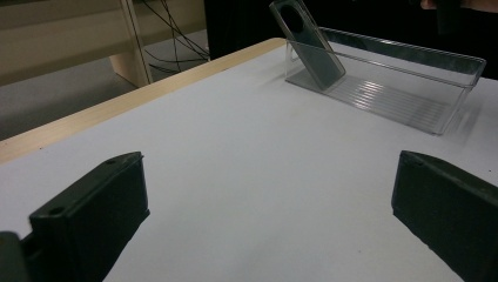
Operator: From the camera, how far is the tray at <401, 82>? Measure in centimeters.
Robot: 33.3 cm
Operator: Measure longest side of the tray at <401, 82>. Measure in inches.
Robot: 9.7 in
